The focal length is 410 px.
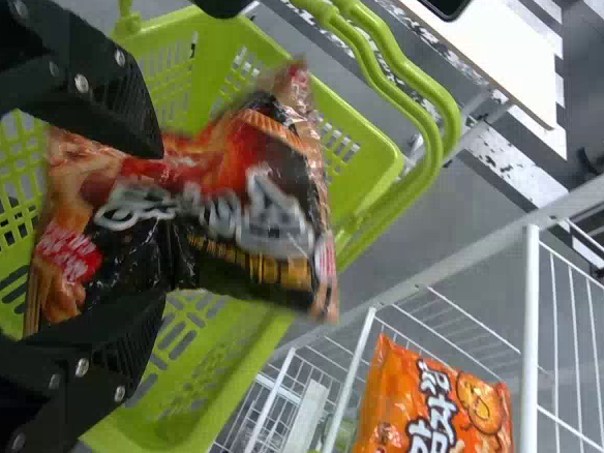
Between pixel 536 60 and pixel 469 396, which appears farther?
pixel 536 60

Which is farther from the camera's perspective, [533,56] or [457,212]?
[457,212]

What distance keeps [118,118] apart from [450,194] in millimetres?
2020

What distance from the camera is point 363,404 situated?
0.50 meters

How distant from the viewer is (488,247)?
43.1 centimetres

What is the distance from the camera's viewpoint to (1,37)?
0.10m

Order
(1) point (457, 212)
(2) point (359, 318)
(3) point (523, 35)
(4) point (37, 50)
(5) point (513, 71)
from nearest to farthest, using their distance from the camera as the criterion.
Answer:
1. (4) point (37, 50)
2. (2) point (359, 318)
3. (5) point (513, 71)
4. (3) point (523, 35)
5. (1) point (457, 212)

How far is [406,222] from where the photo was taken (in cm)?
177.8

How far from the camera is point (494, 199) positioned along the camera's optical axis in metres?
2.13

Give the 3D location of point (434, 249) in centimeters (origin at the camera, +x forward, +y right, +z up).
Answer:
(175.7, 57.6, -10.1)

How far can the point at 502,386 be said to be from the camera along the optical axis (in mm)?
569

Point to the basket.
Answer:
(147, 432)

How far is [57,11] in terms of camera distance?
10.7cm

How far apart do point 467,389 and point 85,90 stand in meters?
0.56

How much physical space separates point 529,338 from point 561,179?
2.67 metres

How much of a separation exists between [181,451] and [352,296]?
1322 mm

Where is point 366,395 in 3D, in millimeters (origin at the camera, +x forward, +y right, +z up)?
(507, 81, -212)

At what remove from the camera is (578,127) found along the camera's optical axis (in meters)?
2.98
